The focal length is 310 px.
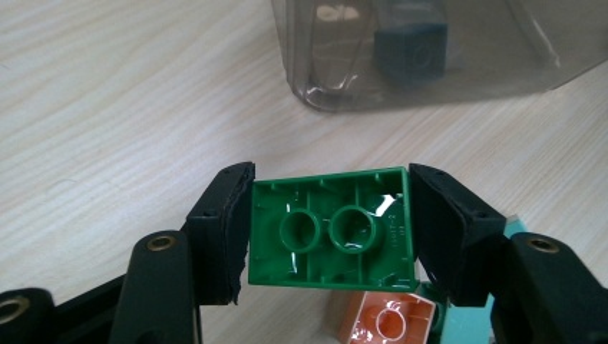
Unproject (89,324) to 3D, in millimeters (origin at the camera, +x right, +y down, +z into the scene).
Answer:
(-43, 31, 62)

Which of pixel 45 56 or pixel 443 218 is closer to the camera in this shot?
pixel 443 218

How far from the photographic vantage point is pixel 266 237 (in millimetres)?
93

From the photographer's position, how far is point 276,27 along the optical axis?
0.212m

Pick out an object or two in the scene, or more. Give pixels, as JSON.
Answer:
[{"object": "clear bin", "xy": [445, 68]}]

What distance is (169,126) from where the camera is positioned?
17.9 cm

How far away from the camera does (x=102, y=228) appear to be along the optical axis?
0.513ft

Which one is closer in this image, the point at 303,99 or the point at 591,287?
the point at 591,287

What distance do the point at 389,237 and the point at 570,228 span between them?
164mm

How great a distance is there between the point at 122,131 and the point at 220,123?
0.054 metres

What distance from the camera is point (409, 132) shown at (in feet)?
0.635

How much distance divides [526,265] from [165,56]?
210mm

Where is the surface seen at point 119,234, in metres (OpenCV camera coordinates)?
(-0.093, 0.031, 0.156)

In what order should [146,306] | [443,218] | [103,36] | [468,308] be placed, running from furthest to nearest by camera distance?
1. [103,36]
2. [468,308]
3. [443,218]
4. [146,306]

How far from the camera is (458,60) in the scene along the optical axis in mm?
215

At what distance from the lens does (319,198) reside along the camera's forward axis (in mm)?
93

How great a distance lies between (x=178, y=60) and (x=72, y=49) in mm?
65

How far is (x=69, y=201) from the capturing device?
6.27 inches
